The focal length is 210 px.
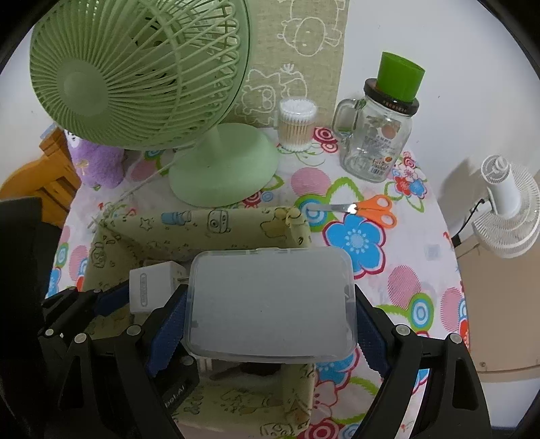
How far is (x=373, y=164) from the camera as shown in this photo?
24.6 cm

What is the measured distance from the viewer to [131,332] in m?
0.065

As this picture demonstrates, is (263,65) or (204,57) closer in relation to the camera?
(204,57)

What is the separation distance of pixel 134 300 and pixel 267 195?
8.11 inches

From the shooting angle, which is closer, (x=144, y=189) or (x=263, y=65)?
(x=263, y=65)

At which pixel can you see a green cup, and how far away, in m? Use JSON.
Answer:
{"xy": [400, 76], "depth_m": 0.138}

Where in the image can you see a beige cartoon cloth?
[297, 44]

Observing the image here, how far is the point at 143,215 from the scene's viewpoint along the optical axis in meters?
0.153

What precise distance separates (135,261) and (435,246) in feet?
1.300

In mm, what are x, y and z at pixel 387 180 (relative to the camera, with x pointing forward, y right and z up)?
(286, 191, 80)

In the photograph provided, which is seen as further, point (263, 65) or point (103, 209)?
point (103, 209)

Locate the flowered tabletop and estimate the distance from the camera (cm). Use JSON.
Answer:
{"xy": [415, 270], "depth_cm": 21.8}

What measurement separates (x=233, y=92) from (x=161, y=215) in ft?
0.357

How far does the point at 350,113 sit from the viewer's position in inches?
9.89

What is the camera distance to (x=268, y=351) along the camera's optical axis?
8.1cm

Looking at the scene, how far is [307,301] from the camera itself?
0.091 meters

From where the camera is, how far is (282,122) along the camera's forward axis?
27.9 cm

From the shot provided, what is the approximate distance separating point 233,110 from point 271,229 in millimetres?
278

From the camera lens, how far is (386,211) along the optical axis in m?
0.258

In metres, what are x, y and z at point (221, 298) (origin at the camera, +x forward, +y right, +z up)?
(0.097, -0.023, -0.033)
